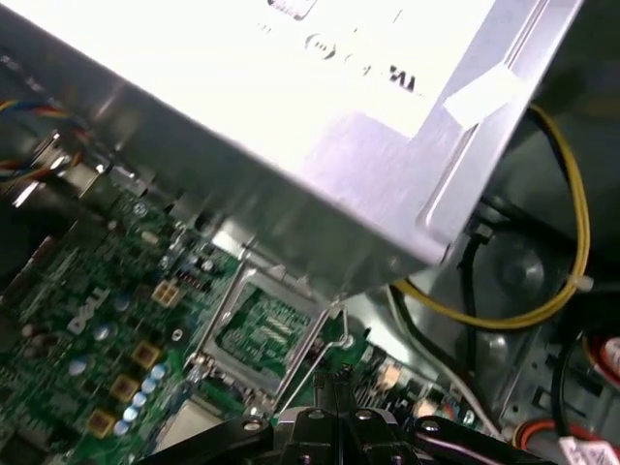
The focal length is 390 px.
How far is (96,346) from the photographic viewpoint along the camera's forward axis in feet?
0.639

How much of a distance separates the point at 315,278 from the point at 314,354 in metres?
0.048

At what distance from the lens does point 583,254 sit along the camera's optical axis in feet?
0.480

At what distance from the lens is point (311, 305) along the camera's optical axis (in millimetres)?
205

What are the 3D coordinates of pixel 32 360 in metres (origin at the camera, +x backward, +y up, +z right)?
(-0.192, -0.062, -0.139)

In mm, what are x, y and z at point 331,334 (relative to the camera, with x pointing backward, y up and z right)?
(-202, -51, 12)

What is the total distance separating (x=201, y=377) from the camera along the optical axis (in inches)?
7.56

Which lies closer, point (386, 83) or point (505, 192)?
point (386, 83)

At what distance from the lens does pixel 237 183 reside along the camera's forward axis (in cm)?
9.7

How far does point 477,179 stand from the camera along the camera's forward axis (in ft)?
0.233

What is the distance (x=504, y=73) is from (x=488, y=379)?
18.5 centimetres

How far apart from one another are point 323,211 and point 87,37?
2.26 inches

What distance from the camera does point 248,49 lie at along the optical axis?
75mm

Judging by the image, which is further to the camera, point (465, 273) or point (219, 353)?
point (465, 273)

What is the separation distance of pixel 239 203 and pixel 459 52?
7.3 centimetres

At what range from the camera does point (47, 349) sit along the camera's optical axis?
0.632ft

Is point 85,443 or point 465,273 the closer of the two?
point 85,443

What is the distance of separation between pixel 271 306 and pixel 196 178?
0.098 meters

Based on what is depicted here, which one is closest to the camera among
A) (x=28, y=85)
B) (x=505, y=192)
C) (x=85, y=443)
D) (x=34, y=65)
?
(x=34, y=65)

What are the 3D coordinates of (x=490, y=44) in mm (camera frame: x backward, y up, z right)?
(-78, 40, 37)

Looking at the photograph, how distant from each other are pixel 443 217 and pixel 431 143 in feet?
0.047

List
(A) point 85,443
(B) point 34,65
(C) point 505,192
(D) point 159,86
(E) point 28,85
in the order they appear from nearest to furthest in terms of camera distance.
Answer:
1. (D) point 159,86
2. (B) point 34,65
3. (E) point 28,85
4. (A) point 85,443
5. (C) point 505,192

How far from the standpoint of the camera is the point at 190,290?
0.203 m
